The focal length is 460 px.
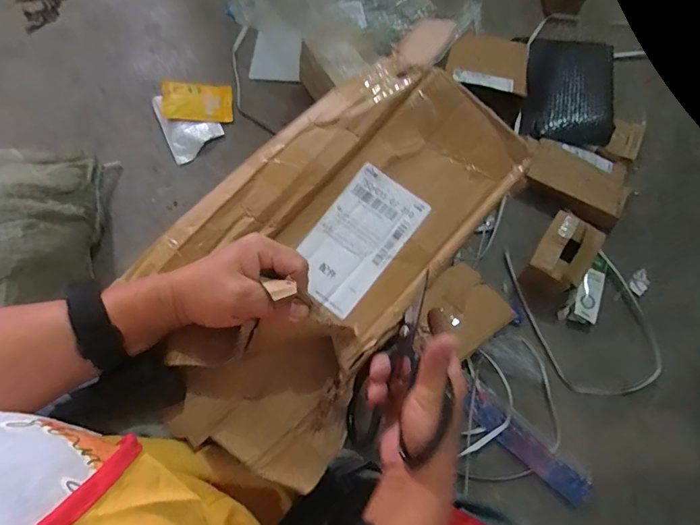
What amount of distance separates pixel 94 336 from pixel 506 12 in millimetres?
1463

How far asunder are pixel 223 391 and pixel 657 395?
33.15 inches

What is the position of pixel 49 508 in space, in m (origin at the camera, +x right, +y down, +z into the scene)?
(-0.120, 0.098, 0.182)

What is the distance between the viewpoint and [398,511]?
0.319 meters

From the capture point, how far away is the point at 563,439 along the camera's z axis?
2.583ft

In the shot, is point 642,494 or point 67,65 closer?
point 642,494

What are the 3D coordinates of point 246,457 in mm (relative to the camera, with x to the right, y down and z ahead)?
(-79, 148, 345)

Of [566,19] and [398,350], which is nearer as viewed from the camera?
[398,350]

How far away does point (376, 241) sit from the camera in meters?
0.410

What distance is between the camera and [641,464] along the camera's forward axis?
81.5 cm

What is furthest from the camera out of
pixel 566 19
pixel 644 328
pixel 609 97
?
pixel 566 19

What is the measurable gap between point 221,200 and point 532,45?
102.8 cm

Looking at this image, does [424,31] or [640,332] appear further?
[640,332]

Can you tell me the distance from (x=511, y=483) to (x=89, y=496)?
2.415ft

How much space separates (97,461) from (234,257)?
0.536 ft

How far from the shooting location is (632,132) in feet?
3.360

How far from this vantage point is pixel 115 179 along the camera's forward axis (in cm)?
99.4

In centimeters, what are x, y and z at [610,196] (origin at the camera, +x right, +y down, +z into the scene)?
(53.4, -13.6, 93.2)

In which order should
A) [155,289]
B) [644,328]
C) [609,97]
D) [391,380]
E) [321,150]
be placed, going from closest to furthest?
[155,289] < [391,380] < [321,150] < [644,328] < [609,97]

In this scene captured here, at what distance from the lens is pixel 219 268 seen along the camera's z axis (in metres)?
0.341

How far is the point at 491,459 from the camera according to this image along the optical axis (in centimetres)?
78.2

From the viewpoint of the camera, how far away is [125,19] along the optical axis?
1.131 m

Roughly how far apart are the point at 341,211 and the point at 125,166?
0.773 metres
